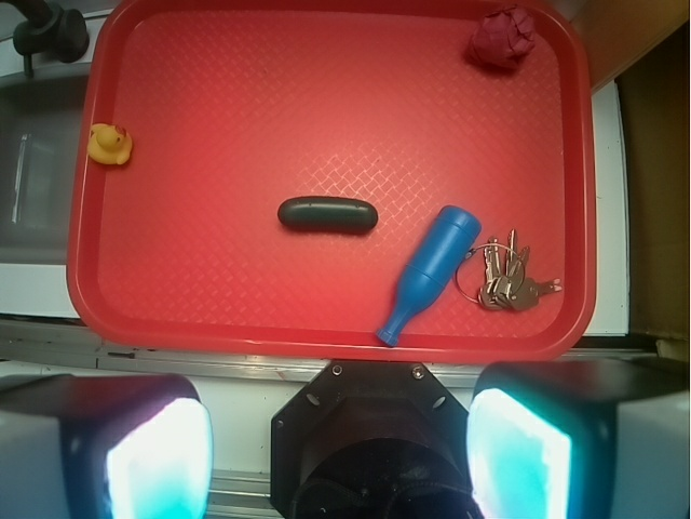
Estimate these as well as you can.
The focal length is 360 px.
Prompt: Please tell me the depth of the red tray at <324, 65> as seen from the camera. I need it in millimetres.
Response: The depth is 291 mm.

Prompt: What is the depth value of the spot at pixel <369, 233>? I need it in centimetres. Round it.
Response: Estimated at 28 cm.

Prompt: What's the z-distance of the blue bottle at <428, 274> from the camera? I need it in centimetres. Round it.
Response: The blue bottle at <428, 274> sits about 25 cm away.

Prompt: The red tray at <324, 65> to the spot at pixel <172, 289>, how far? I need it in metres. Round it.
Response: It comes to 0.22 m.

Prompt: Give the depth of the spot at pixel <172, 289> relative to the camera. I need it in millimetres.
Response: I'd say 285 mm.

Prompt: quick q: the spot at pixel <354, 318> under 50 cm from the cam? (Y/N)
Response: Y

